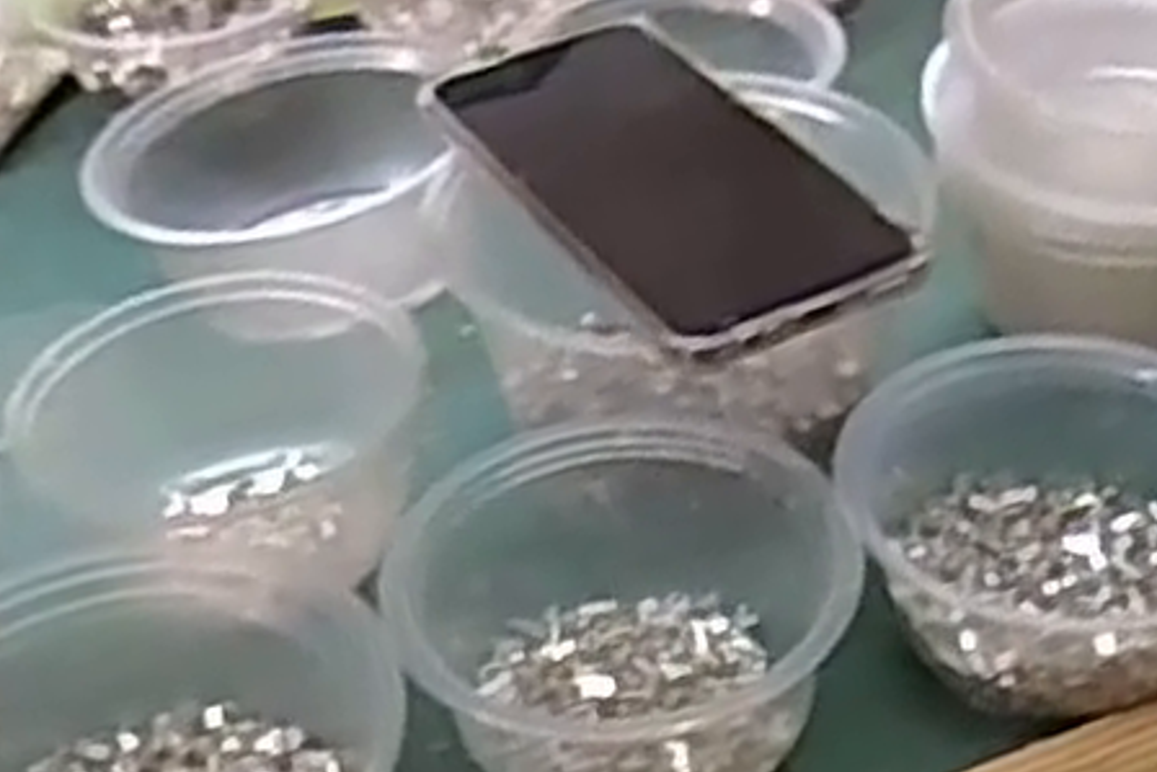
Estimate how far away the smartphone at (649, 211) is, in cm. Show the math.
Opposite edges: (433, 90), (923, 268)
True size parallel to the image plane: about 14.7 cm
Size in pixels = sqrt((923 - 433)^2 + (268 - 90)^2) = 521 px
Focal length: about 1950 px
Depth = focal length * true size / size in pixels = 1950 * 14.7 / 521 = 55.0 cm
